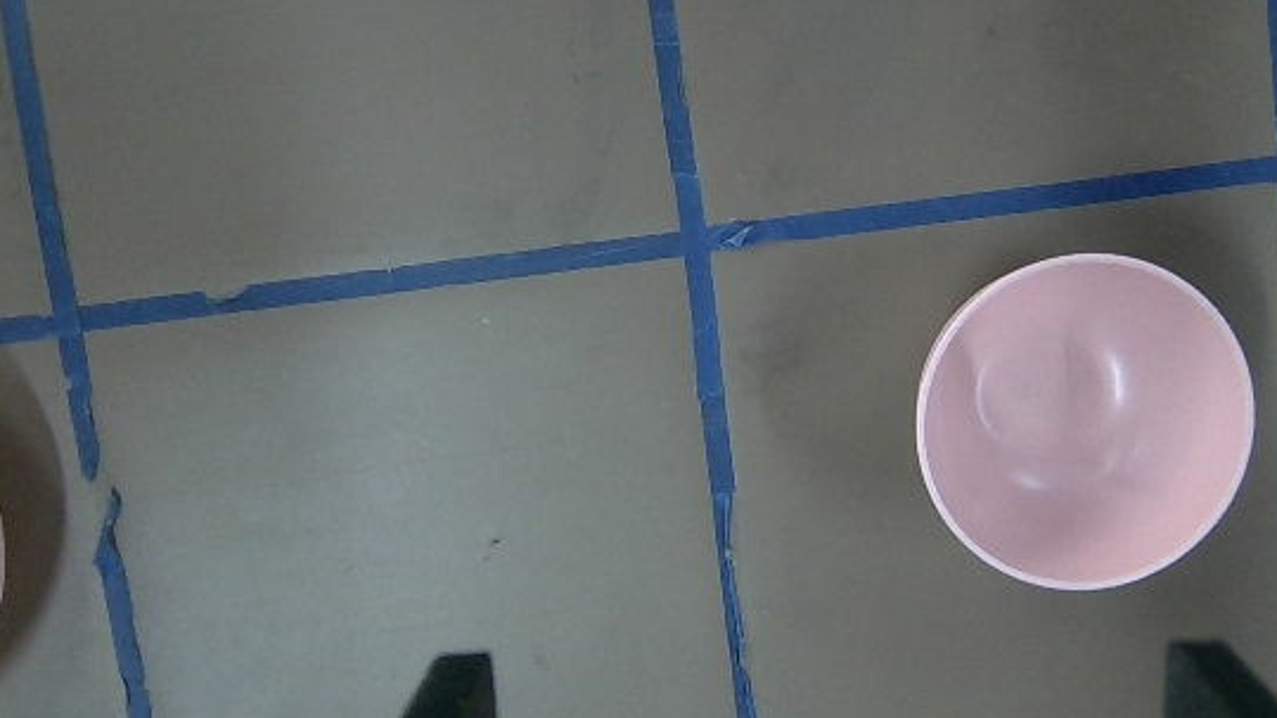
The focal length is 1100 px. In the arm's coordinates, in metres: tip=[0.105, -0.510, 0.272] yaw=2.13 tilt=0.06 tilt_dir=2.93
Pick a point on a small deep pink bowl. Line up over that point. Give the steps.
Small deep pink bowl: pixel (1086, 422)
Going straight down, the gripper lands at: (750, 382)
Offset right in the picture ~ 0.133 m
Offset up in the picture ~ -0.019 m
Picture right, in the arm's axes = (cos(yaw), sin(yaw)) = (cos(2.13), sin(2.13)) = (-0.531, 0.848)
Picture up, in the arm's axes = (-sin(yaw), cos(yaw)) = (-0.848, -0.531)
Move = offset right * picture right + offset up * picture up = 0.133 * (-0.531, 0.848) + (-0.019) * (-0.848, -0.531) = (-0.055, 0.123) m
New position = tip + move = (0.105, -0.510) + (-0.055, 0.123) = (0.050, -0.387) m
Distance to move = sqrt((-0.055)**2 + 0.123**2) = 0.135 m
Lined up before moving (within 0.02 m)? 0.135 >= 0.02, so no
